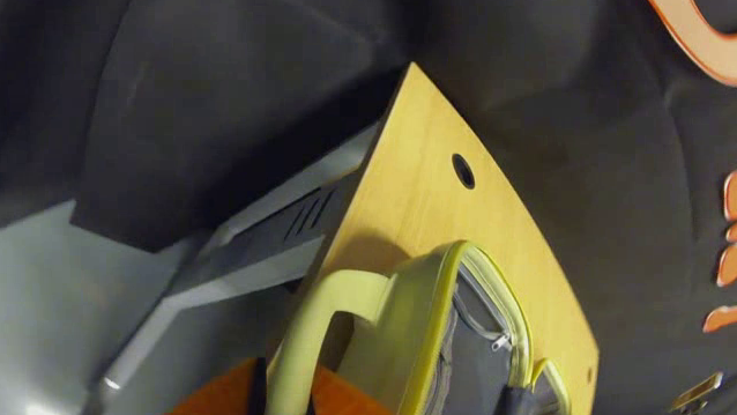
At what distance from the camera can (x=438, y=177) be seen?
1.431 ft

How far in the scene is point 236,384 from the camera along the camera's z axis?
0.334ft

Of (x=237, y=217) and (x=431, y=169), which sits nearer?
(x=431, y=169)

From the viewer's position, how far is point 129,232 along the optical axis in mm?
805

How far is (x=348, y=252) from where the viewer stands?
9.91 inches

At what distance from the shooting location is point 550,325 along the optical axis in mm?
583

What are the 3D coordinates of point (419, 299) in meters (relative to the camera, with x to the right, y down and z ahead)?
(0.027, 0.051, 0.176)

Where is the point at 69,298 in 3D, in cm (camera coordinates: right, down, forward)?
(-70.5, 26.1, 65.2)

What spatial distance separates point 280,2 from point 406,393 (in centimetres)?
51.9

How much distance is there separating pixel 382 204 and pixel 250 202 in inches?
22.83

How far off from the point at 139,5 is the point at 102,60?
0.154 metres

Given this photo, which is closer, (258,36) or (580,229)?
(258,36)

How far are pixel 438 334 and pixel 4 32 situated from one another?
1.630ft

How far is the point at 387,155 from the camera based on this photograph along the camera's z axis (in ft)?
1.190

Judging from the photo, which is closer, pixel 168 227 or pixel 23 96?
pixel 23 96

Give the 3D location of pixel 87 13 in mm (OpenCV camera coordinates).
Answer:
(-343, -296, 311)

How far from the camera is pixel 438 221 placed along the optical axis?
15.42 inches

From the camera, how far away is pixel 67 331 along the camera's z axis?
61.7 cm

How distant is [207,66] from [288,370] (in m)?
0.532

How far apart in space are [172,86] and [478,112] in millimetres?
493

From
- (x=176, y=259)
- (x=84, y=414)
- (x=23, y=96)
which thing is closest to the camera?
(x=23, y=96)

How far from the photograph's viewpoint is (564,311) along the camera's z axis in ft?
2.170

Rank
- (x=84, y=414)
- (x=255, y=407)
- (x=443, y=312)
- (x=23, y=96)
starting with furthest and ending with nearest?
(x=84, y=414) → (x=23, y=96) → (x=443, y=312) → (x=255, y=407)
